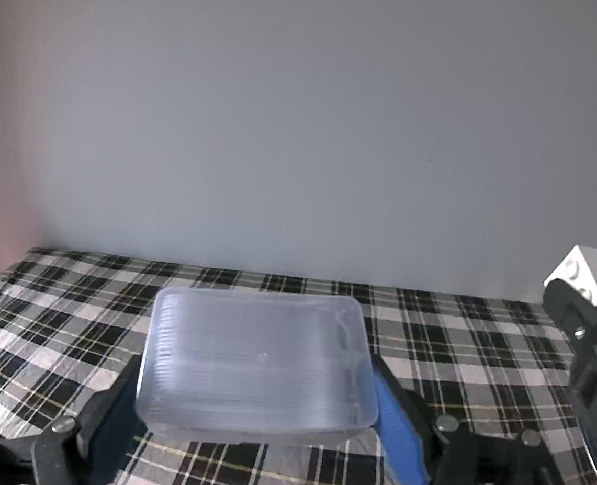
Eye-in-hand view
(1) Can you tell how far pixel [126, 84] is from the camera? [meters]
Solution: 0.27 meters from the camera.
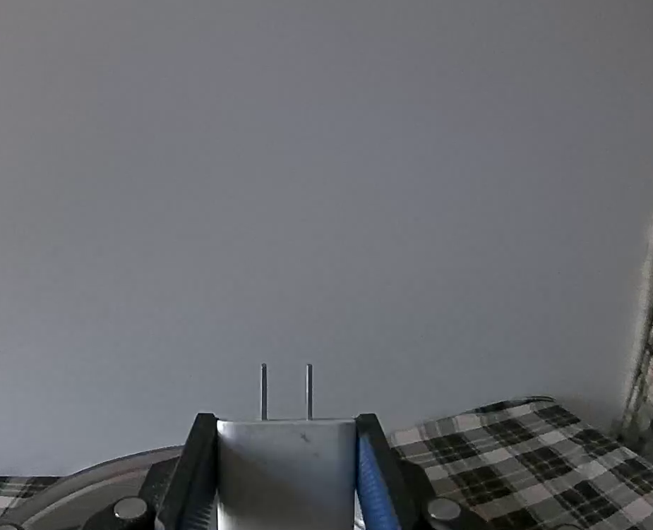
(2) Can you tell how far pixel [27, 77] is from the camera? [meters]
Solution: 0.30 meters from the camera.
